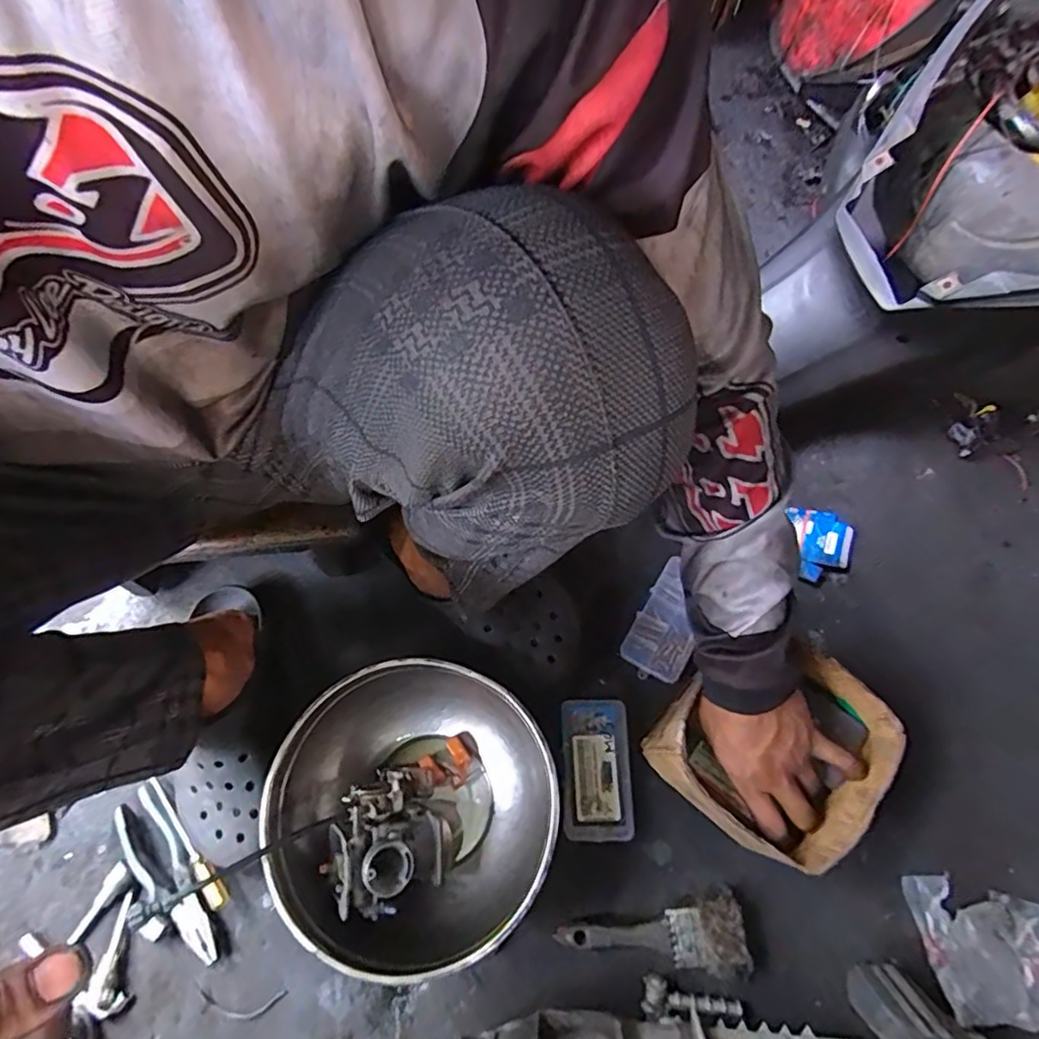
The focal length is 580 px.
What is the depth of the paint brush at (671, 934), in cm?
52.3
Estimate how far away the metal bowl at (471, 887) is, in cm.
54.3
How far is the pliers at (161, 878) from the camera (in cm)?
57.5
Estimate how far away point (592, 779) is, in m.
0.574
